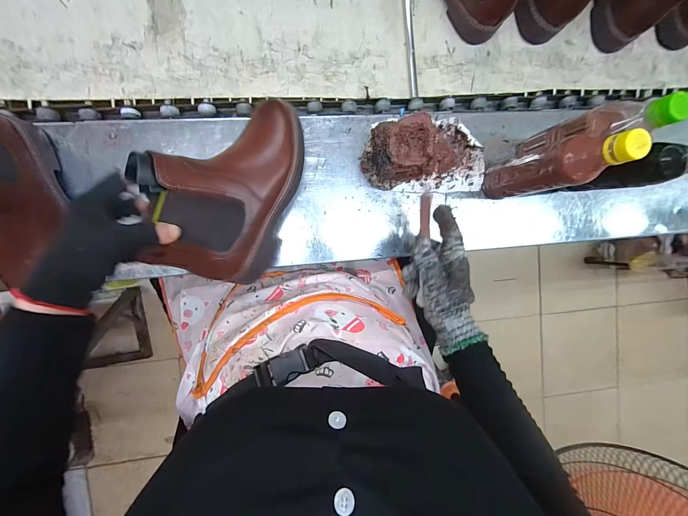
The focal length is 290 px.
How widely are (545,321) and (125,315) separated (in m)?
1.727

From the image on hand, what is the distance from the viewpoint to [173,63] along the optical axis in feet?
1.471

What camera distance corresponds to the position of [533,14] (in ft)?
1.578

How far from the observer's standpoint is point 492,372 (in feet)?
1.236

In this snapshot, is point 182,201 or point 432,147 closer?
point 182,201

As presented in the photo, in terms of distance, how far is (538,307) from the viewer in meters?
1.312

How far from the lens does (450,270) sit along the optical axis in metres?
0.381

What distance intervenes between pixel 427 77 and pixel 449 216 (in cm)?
27.9

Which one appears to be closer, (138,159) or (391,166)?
(138,159)

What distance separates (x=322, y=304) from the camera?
0.365m

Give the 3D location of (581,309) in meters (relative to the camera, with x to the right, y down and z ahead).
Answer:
(1.077, 0.234, 1.324)

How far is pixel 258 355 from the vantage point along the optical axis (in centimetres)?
31.4

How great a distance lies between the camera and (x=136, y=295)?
1089 mm

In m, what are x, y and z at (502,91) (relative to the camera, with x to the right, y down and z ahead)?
(0.282, -0.297, 0.521)

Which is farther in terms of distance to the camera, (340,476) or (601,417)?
(601,417)

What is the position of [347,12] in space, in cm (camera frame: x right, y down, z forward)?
(0.6, -39.9, 47.6)

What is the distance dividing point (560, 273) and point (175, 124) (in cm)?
151.5

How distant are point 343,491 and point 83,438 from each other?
1.424m

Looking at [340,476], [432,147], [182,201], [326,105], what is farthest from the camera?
[326,105]

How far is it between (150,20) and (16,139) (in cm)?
25.4

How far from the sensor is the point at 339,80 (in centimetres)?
48.1

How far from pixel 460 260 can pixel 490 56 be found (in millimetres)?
391

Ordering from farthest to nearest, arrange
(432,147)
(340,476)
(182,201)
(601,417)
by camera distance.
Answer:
(601,417)
(432,147)
(182,201)
(340,476)
